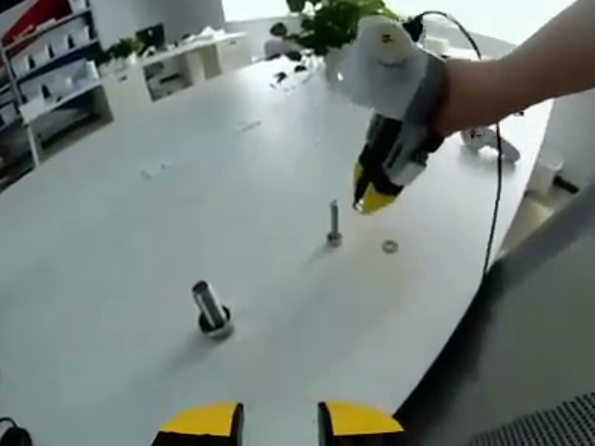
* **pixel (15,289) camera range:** 0.384 meters
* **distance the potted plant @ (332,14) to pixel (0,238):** 1.091 meters
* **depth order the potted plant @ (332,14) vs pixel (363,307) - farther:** The potted plant @ (332,14)
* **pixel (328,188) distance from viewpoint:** 0.494 meters
